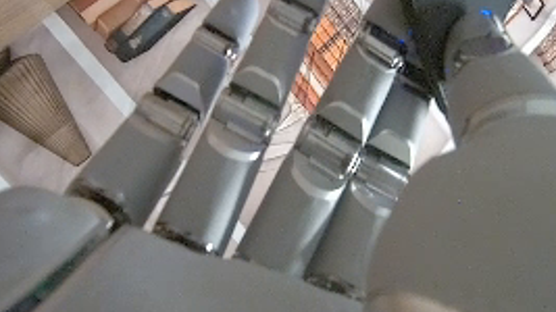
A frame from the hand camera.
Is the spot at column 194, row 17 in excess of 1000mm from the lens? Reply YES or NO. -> NO.
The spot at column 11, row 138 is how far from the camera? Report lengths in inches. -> 19.2in.
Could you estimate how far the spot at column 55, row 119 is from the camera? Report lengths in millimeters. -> 505mm.
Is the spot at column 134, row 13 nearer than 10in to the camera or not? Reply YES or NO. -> NO.
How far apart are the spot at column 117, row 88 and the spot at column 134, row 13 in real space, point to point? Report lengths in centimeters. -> 8.8cm.
